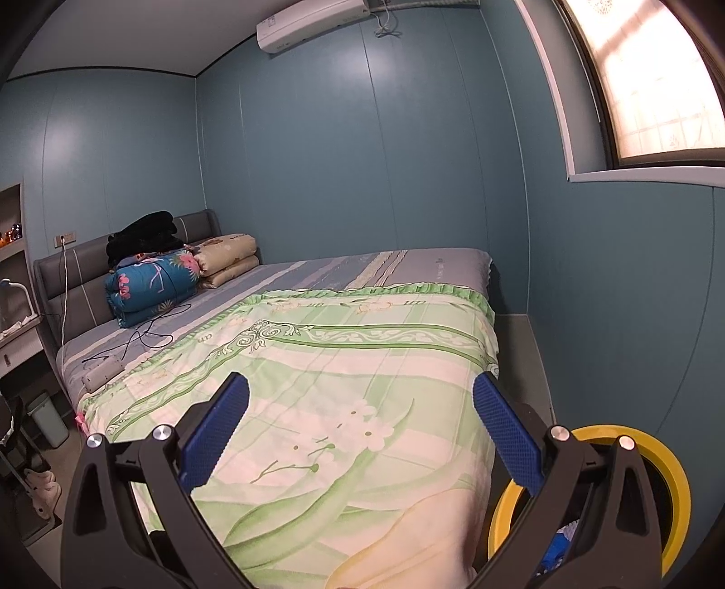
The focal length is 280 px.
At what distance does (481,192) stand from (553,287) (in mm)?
765

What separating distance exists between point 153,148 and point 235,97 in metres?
0.883

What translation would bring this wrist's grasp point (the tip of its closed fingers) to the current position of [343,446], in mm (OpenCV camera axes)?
(-27, 178, 223)

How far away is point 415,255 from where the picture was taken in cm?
158.8

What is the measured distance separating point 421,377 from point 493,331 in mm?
357

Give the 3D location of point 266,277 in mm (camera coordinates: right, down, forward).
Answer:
(-625, -108, 1753)

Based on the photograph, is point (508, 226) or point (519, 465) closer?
point (519, 465)

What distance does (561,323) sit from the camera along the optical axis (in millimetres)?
878

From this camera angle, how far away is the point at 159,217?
1427 mm

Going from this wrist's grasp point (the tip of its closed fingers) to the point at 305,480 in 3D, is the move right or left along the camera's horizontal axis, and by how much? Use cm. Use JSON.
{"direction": "left", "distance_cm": 7.6}

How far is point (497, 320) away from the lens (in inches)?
64.11

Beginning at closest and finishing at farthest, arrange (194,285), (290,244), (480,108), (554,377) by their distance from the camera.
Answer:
(554,377) → (480,108) → (194,285) → (290,244)

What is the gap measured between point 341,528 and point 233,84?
115.27 inches

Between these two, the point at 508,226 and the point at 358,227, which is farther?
the point at 358,227

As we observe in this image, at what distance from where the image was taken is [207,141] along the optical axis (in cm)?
212.4

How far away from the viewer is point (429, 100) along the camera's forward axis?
1385mm

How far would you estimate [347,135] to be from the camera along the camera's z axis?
65.47 inches

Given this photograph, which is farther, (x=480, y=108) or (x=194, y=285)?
(x=194, y=285)

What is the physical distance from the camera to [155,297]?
1.311 metres

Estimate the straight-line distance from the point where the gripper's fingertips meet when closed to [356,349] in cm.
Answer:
49.7

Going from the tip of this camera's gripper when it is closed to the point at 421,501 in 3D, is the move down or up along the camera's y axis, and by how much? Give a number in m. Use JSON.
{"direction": "down", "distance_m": 0.202}

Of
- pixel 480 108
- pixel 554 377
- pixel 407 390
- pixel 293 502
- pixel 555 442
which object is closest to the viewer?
pixel 555 442

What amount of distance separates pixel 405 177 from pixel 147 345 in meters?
1.699

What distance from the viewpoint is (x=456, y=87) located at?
1288 mm

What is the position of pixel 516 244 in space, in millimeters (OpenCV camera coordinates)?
(947, -307, 1505)

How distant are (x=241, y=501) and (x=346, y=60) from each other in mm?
2250

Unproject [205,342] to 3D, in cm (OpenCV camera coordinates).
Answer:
(-51.4, 15.9, 80.2)
